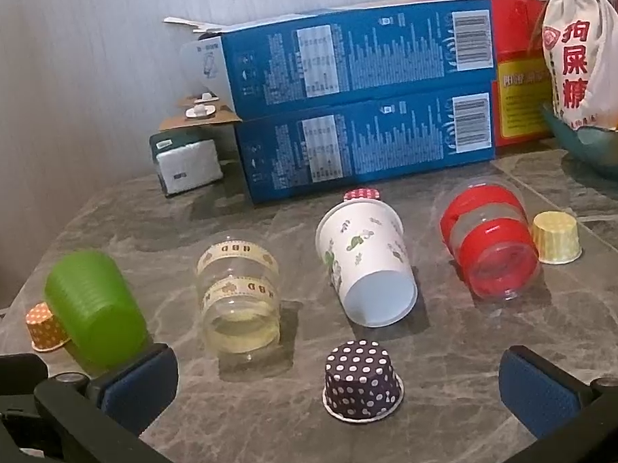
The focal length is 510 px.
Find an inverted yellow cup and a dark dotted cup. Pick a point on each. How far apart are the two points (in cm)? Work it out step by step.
Inverted yellow cup: pixel (557, 236), depth ≈ 38.4 cm
Dark dotted cup: pixel (363, 383), depth ≈ 27.4 cm
Offset across the image ≈ 18.0 cm
Depth offset = 38.4 − 27.4 = 11.0 cm
Straight-line distance = √(offset across the image² + depth offset²) = √(18.0² + 11.0²) = 21.1 cm
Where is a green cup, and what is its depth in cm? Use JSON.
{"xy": [94, 306], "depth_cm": 33.5}
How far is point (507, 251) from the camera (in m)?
0.339
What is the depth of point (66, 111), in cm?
73.3
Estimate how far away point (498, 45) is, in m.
0.586
